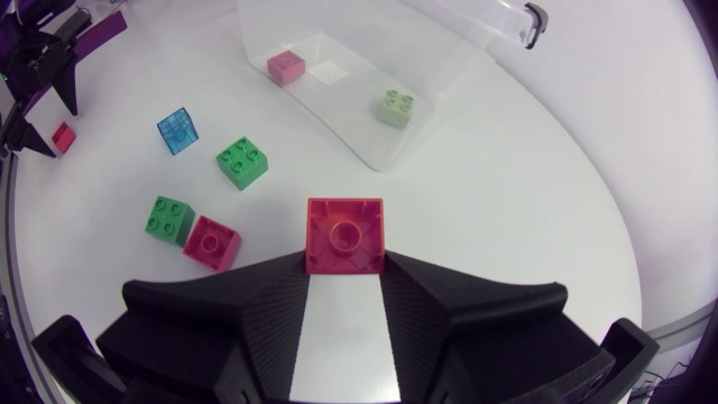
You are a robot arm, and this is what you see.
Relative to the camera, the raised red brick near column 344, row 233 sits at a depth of 4 in.
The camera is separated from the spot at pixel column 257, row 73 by 11 in.
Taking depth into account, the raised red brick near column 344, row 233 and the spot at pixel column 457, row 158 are 9 in apart.
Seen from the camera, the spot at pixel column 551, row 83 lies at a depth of 15 in.
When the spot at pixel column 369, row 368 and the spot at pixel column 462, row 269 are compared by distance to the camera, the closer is the spot at pixel column 369, row 368.
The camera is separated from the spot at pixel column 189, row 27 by 12 in.
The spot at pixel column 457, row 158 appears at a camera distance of 10 in.
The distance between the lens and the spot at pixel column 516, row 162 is 11 in.
